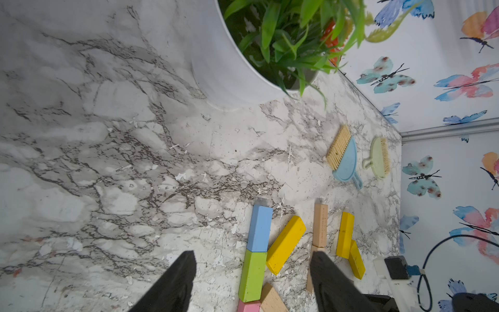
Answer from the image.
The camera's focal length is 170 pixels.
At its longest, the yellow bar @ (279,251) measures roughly 9.3 centimeters.
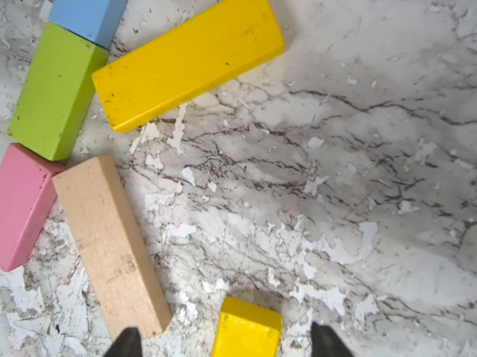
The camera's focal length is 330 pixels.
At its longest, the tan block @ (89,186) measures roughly 8.9 centimeters.
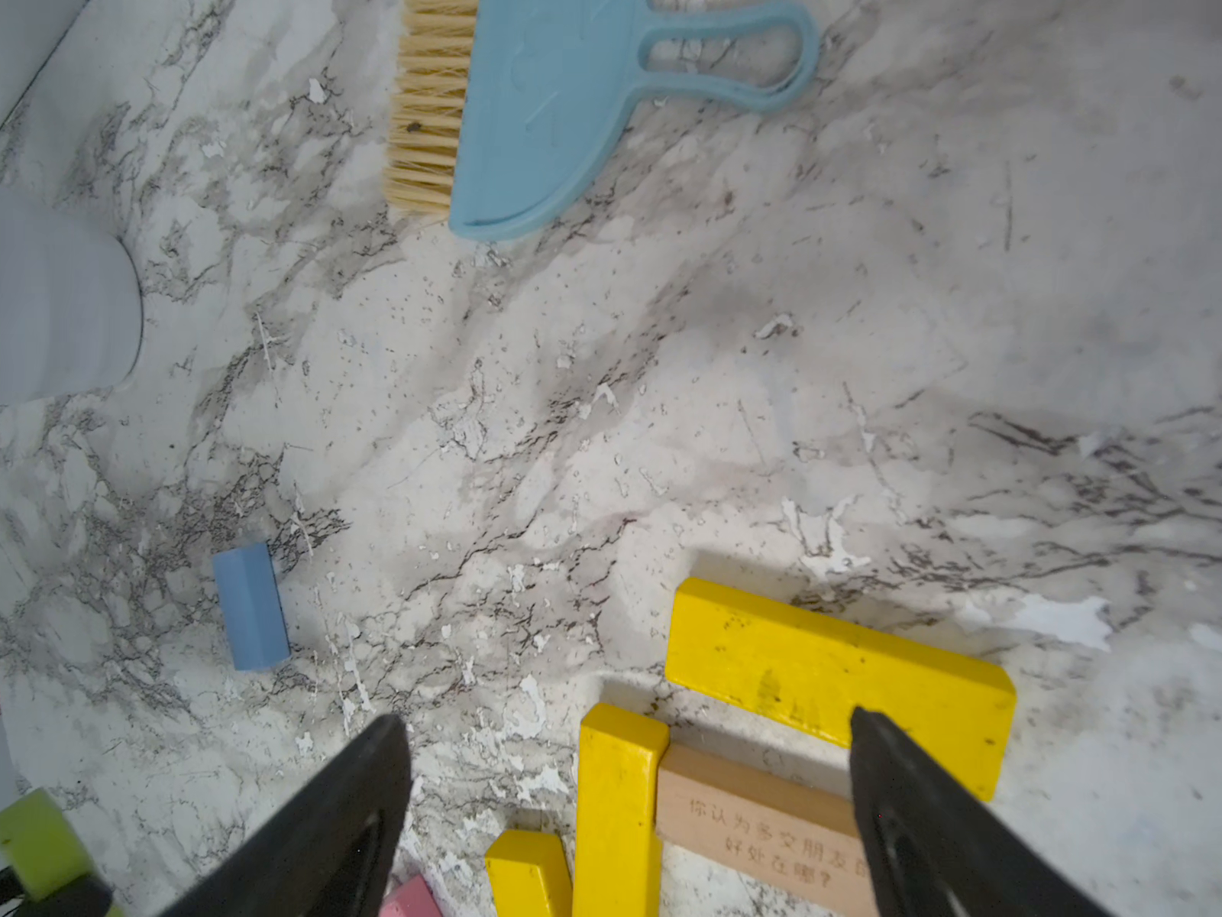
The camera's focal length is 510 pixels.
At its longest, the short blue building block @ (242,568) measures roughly 5.9 centimeters.
